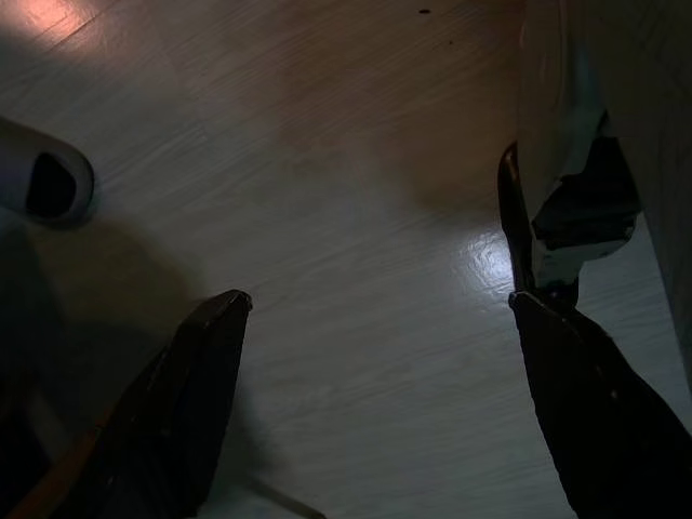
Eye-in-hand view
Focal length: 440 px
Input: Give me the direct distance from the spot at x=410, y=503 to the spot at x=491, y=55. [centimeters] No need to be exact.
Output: Somewhere around 58 cm.
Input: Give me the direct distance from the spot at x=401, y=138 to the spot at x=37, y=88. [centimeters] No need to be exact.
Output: Somewhere around 47 cm.
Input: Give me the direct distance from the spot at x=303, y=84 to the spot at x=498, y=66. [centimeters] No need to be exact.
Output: Somewhere around 20 cm.
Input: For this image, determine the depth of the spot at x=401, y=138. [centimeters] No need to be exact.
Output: I'd say 47 cm.
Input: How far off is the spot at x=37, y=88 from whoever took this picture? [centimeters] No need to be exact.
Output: Estimated at 56 cm.
